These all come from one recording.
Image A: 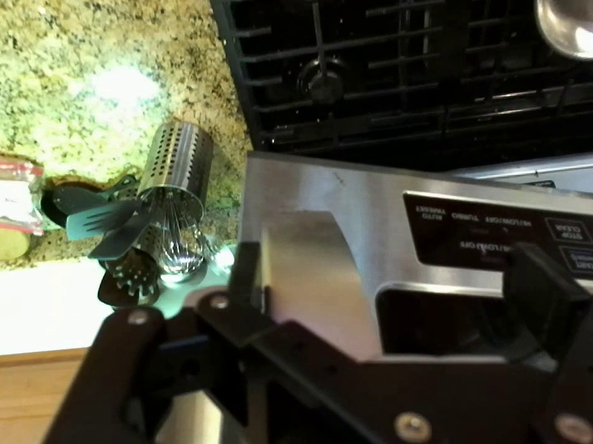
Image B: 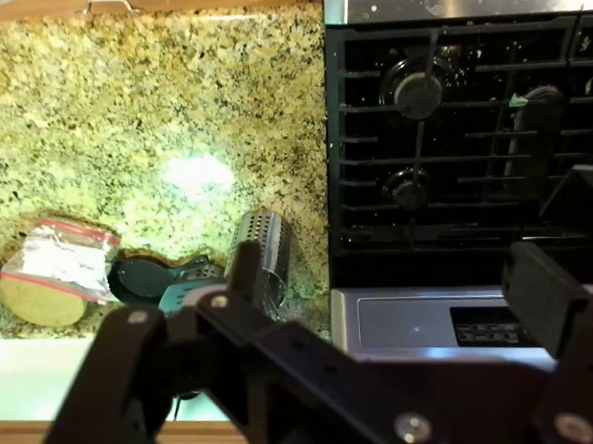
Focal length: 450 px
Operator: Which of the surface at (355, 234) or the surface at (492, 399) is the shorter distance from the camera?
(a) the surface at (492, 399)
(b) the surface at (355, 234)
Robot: a
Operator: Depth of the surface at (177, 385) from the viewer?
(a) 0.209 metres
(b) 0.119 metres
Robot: b
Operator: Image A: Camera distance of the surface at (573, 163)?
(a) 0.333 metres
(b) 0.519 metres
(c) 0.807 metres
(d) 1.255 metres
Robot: c
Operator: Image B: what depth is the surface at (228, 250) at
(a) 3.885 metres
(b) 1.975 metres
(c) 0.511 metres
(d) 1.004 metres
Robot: d
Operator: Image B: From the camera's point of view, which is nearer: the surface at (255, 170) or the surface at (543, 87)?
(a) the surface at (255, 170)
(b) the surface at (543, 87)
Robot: b
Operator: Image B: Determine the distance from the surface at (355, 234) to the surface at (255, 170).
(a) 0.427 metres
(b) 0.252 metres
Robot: b
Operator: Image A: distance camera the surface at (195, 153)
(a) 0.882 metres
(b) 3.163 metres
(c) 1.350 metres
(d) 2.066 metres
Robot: a
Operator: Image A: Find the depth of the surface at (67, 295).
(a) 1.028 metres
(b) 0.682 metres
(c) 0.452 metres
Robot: a
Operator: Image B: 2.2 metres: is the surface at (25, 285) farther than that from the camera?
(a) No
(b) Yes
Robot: a
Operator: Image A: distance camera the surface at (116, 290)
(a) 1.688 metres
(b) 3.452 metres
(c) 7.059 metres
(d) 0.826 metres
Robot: d
